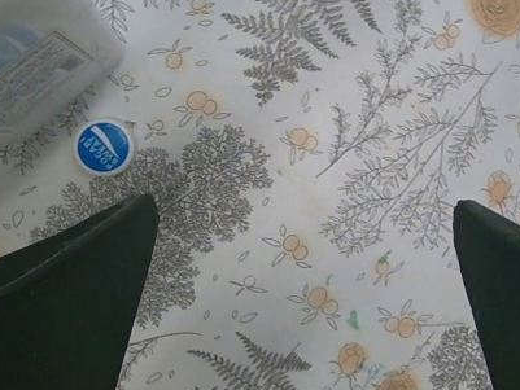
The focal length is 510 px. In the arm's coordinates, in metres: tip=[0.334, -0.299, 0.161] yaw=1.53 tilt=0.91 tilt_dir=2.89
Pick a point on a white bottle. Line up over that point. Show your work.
White bottle: pixel (4, 39)
Where the gripper would land: (241, 182)
Gap right in the image ~ -0.079 m
Gap up in the image ~ 0.046 m
Image right, in the arm's axes = (cos(yaw), sin(yaw)) = (cos(1.53), sin(1.53)) = (0.041, 0.999)
Image up, in the arm's axes = (-sin(yaw), cos(yaw)) = (-0.999, 0.041)
Move = gap right * image right + gap up * image up = -0.079 * (0.041, 0.999) + 0.046 * (-0.999, 0.041) = (-0.049, -0.077) m
Target = tip + move = (0.334, -0.299) + (-0.049, -0.077) = (0.285, -0.376) m
Distance to move = sqrt((-0.049)**2 + (-0.077)**2) = 0.091 m
Lined up before the move (within 0.02 m)? 0.091 >= 0.02, so no
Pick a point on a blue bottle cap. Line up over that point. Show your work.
Blue bottle cap: pixel (103, 140)
Where the gripper would land: (241, 182)
Gap right in the image ~ -0.070 m
Gap up in the image ~ 0.022 m
Image right, in the arm's axes = (cos(yaw), sin(yaw)) = (cos(1.53), sin(1.53)) = (0.041, 0.999)
Image up, in the arm's axes = (-sin(yaw), cos(yaw)) = (-0.999, 0.041)
Move = gap right * image right + gap up * image up = -0.070 * (0.041, 0.999) + 0.022 * (-0.999, 0.041) = (-0.025, -0.069) m
Target = tip + move = (0.334, -0.299) + (-0.025, -0.069) = (0.309, -0.368) m
Distance to move = sqrt((-0.025)**2 + (-0.069)**2) = 0.073 m
Lined up before the move (within 0.02 m)? 0.073 >= 0.02, so no
